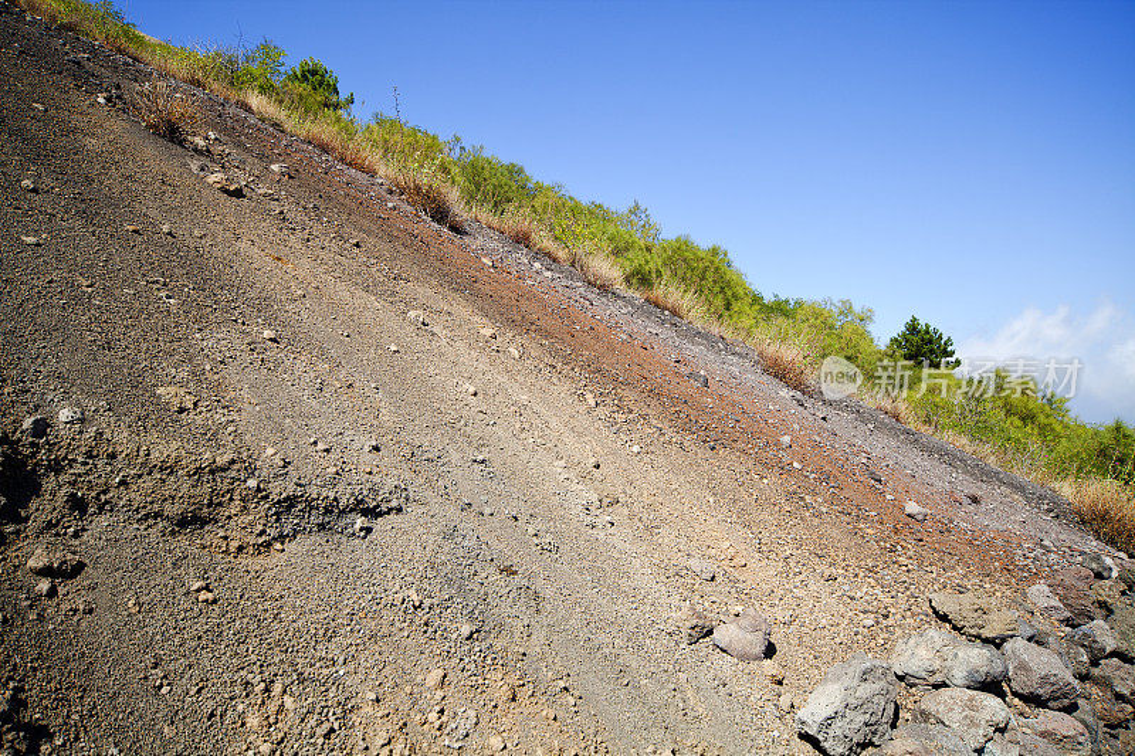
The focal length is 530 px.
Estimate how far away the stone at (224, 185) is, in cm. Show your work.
Opposite edges: (206, 175), (244, 196)
Physical size ~ 40.2 cm
Apparent size = sqrt((244 - 206)**2 + (196 - 175)**2) = 43 px
Distance = focal length * physical size / apparent size = 530 * 40.2 / 43 = 495.5 cm
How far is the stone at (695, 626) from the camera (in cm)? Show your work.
Opposite edges: (680, 612), (711, 634)
Physical size ~ 24.0 cm
Apparent size = sqrt((711 - 680)**2 + (634 - 612)**2) = 38 px
Distance = focal length * physical size / apparent size = 530 * 24.0 / 38 = 334.7 cm
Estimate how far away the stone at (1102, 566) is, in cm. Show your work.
Opposite edges: (1087, 553), (1114, 578)
Physical size ~ 37.4 cm
Apparent size = sqrt((1114 - 1087)**2 + (578 - 553)**2) = 37 px
Distance = focal length * physical size / apparent size = 530 * 37.4 / 37 = 535.7 cm
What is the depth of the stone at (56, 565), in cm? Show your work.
Opposite edges: (27, 560), (83, 569)
Physical size ~ 22.3 cm
Apparent size = sqrt((83 - 27)**2 + (569 - 560)**2) = 57 px
Distance = focal length * physical size / apparent size = 530 * 22.3 / 57 = 207.4 cm
